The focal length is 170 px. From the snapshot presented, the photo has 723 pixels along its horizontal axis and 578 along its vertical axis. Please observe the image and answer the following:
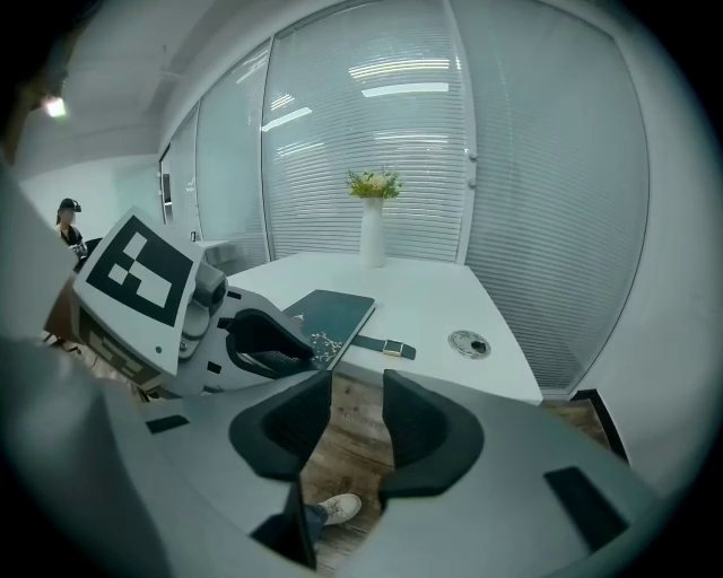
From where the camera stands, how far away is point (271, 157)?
30.08 inches

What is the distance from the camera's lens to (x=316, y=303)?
32.2 centimetres

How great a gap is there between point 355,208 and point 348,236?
13.3 centimetres

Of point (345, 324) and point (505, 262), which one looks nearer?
point (345, 324)

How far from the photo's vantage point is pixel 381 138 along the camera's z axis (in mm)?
568

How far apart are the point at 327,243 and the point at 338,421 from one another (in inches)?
35.11

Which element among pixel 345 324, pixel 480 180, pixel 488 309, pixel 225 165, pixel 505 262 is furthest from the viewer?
pixel 225 165

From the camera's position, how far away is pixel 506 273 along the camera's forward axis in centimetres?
58.1

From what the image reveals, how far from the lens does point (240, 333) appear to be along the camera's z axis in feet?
0.461

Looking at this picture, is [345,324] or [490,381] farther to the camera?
[345,324]

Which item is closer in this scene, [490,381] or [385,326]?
[490,381]

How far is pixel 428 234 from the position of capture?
651 mm

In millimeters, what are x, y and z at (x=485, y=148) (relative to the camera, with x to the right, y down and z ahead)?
(461, -515, 450)

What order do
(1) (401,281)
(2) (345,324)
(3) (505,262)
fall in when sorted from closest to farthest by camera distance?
(2) (345,324)
(1) (401,281)
(3) (505,262)

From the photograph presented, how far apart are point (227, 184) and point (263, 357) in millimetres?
1438

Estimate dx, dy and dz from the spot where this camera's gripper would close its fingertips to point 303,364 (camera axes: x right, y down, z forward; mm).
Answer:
(-59, 36, 71)

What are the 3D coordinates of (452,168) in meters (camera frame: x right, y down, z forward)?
(0.342, -0.443, 0.526)

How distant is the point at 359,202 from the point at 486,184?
519mm

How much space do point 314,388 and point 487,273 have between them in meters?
0.770

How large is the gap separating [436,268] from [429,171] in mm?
381

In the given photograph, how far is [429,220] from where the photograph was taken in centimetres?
63.0

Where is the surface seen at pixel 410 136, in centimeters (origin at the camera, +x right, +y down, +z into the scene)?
(19.1, -58.8, 52.8)

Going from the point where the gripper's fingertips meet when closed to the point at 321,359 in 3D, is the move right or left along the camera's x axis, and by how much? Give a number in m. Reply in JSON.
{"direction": "left", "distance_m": 0.040}

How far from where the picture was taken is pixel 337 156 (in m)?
0.657

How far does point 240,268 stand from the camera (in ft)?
3.995

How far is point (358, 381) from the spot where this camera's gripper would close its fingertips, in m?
0.119

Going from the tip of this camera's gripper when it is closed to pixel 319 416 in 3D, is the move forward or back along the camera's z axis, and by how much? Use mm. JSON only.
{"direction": "back", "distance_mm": 26}
